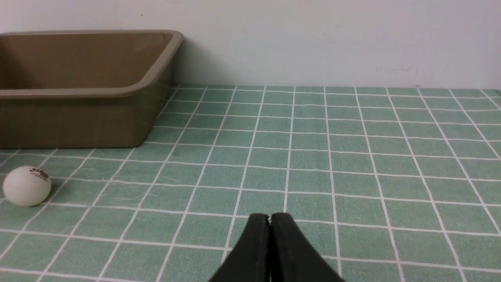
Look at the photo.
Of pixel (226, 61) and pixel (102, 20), pixel (226, 61) is lower.
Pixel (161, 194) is 0.000 meters above the tabletop.
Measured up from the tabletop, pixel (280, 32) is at 0.089 meters.
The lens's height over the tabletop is 0.251 meters.
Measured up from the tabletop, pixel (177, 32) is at 0.093 meters.
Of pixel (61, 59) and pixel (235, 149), pixel (235, 149) is lower.
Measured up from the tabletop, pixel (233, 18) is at 0.109 meters.
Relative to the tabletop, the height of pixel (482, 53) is 0.059 meters.
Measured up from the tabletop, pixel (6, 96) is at 0.089 meters.
